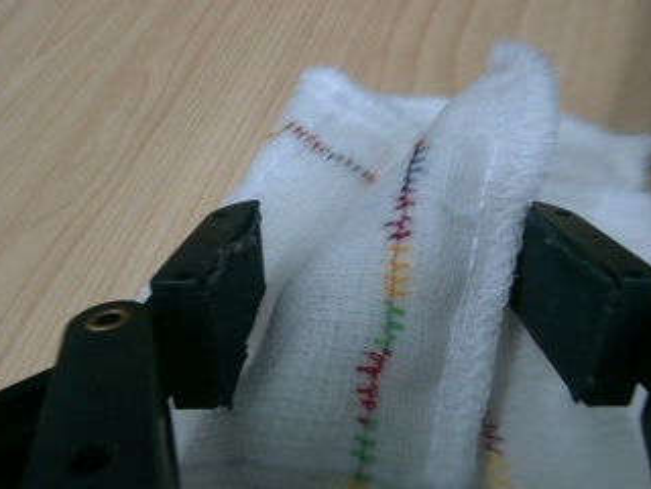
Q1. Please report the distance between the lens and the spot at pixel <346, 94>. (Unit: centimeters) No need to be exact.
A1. Maybe 15 centimeters.

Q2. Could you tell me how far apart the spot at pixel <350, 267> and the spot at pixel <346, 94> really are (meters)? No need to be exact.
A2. approx 0.08 meters

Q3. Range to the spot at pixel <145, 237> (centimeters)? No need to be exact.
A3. Looks like 16 centimeters.

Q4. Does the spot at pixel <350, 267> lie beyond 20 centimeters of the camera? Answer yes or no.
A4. no

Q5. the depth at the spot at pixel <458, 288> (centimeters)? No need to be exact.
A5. Estimated at 9 centimeters.

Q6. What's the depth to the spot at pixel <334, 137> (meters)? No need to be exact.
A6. It's roughly 0.14 meters from the lens.

